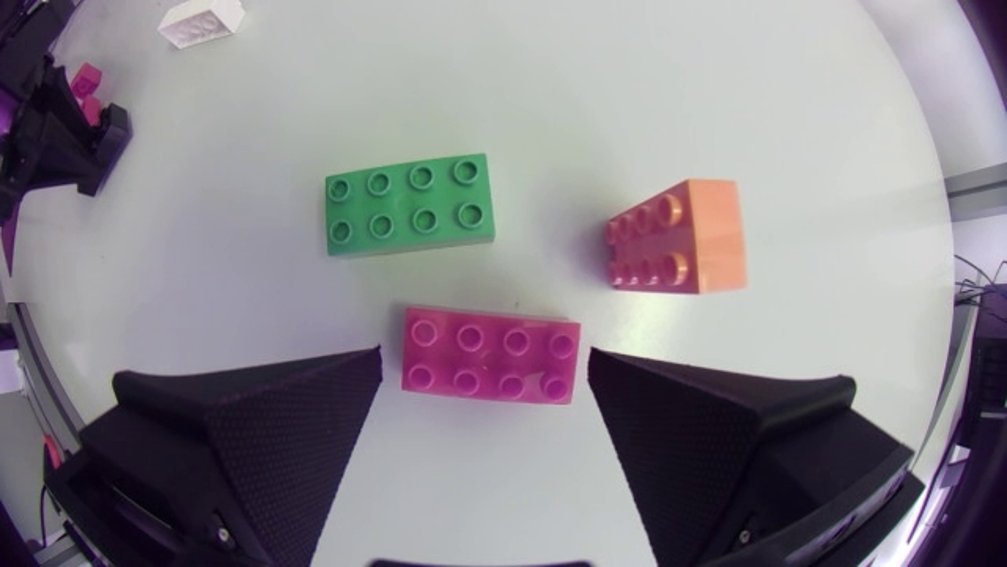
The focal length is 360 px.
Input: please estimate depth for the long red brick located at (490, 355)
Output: approx. 123 mm
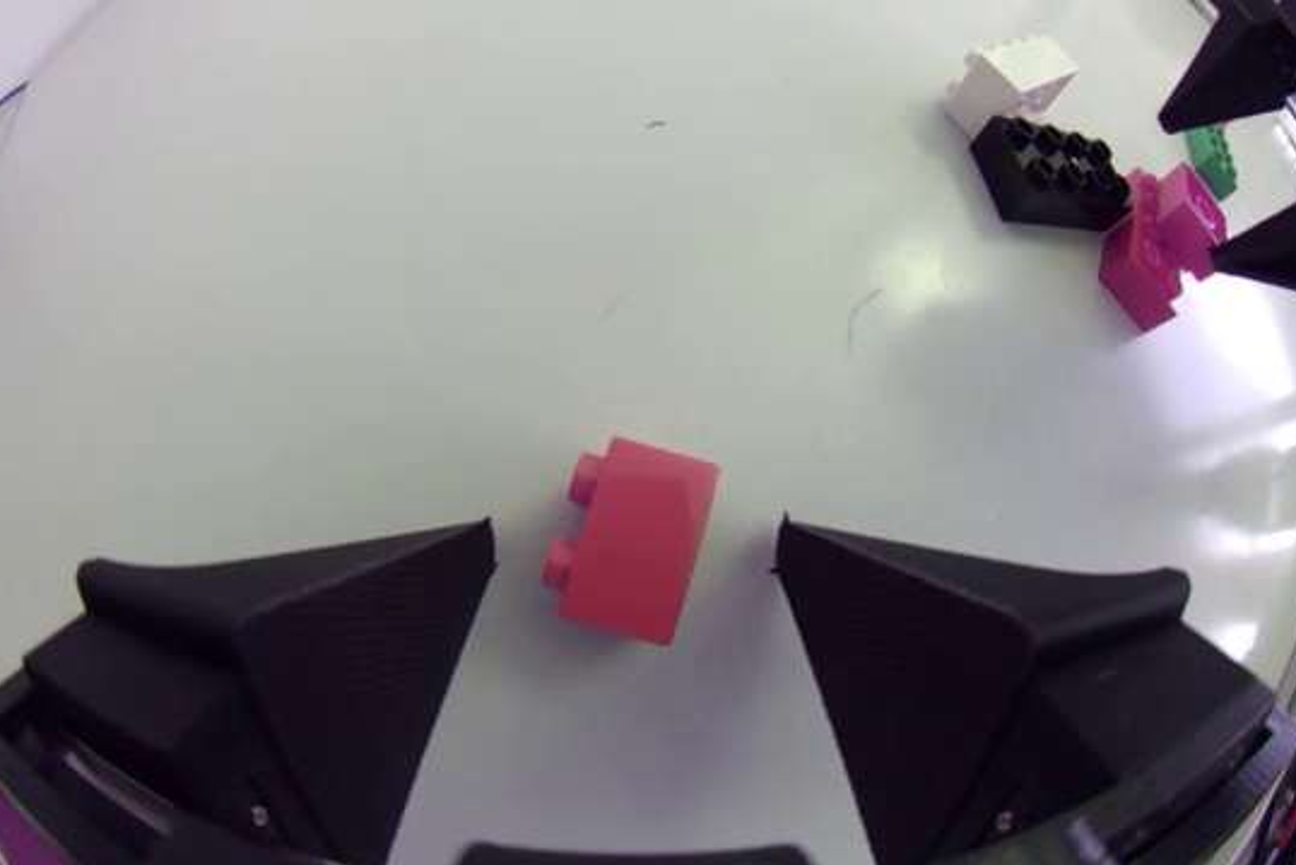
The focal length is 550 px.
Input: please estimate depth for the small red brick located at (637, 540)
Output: approx. 86 mm
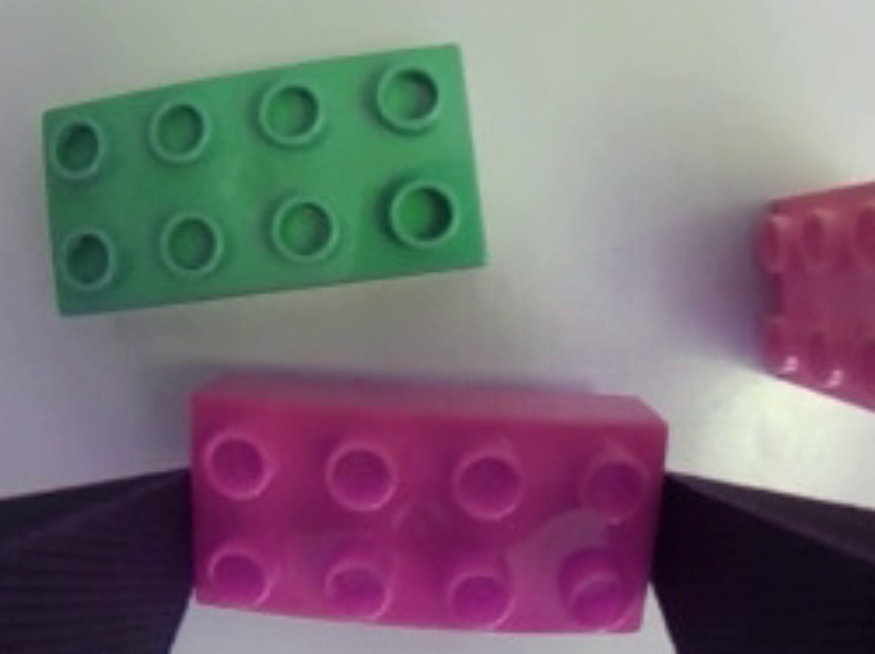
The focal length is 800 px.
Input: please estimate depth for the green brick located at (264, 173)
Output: approx. 107 mm
